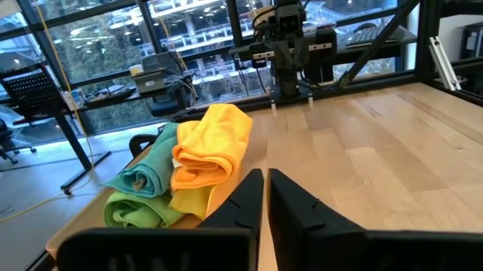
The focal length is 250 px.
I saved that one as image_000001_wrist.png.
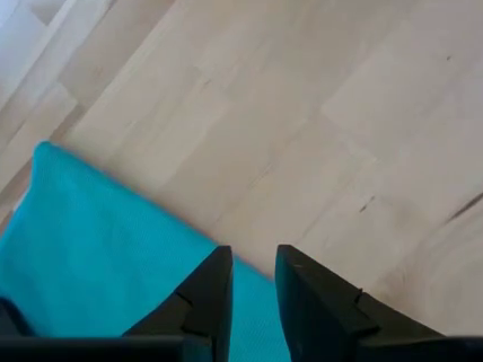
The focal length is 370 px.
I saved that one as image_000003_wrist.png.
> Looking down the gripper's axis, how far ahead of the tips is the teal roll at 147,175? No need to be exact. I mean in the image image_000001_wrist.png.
about 19 centimetres
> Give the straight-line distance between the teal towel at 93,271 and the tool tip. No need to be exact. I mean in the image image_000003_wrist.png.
about 18 centimetres
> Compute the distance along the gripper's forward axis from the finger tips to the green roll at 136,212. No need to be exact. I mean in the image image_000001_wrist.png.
about 19 centimetres
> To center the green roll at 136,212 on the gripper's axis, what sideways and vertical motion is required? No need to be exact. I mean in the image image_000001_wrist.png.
16 centimetres left, 16 centimetres down
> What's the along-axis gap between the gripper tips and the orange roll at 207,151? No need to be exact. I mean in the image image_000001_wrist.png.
about 19 centimetres
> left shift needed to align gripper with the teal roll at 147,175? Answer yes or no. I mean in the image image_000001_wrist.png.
yes
